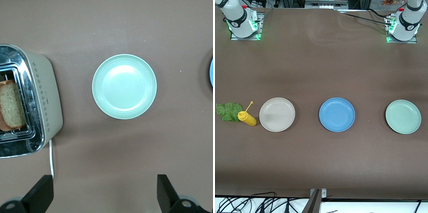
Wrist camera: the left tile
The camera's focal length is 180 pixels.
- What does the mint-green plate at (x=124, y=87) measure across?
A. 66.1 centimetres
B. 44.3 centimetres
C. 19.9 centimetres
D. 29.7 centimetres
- C
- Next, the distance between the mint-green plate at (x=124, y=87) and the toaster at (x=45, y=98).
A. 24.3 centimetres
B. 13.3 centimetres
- A
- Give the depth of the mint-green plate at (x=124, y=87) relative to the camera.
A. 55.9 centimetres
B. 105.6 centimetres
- A
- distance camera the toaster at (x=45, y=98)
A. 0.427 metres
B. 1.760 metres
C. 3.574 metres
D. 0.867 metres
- A
